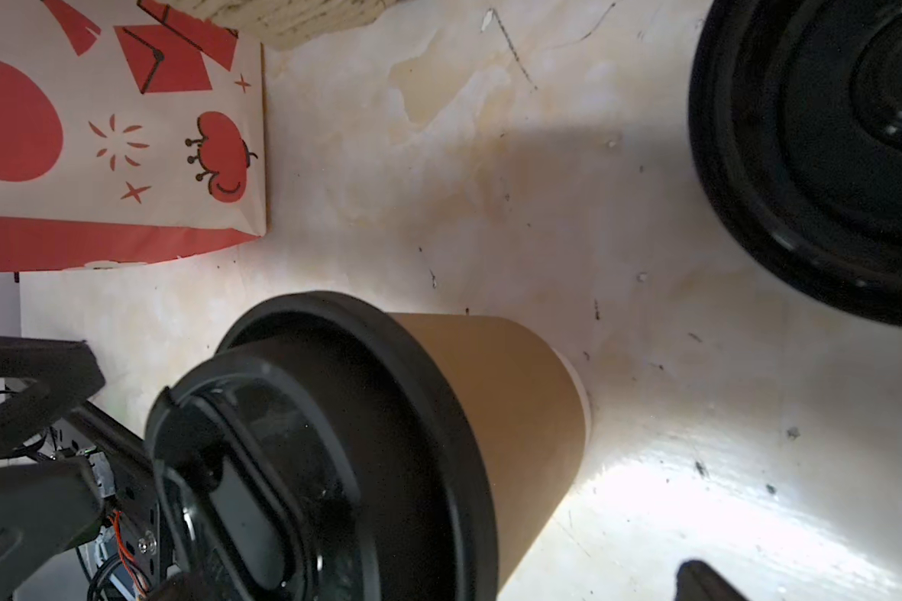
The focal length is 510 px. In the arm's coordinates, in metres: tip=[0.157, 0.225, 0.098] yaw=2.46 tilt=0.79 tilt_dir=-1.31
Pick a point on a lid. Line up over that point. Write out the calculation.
Lid: pixel (313, 450)
Where the gripper would land: (443, 598)
Error right in the picture ≈ -0.020 m
Error up in the picture ≈ 0.025 m
Picture right, in the arm's axes = (cos(yaw), sin(yaw)) = (cos(2.46), sin(2.46)) = (-0.777, 0.630)
Picture up, in the arm's axes = (-sin(yaw), cos(yaw)) = (-0.630, -0.777)
Move = error right · picture right + error up · picture up = -0.020 · (-0.777, 0.630) + 0.025 · (-0.630, -0.777) = (0.000, -0.032) m
Goal = tip + move = (0.157, 0.225) + (0.000, -0.032) = (0.157, 0.193) m
Distance to move = √(0.000² + (-0.032)²) = 0.032 m
Lined up to begin with (within 0.02 m)? 0.032 ≥ 0.02, so no
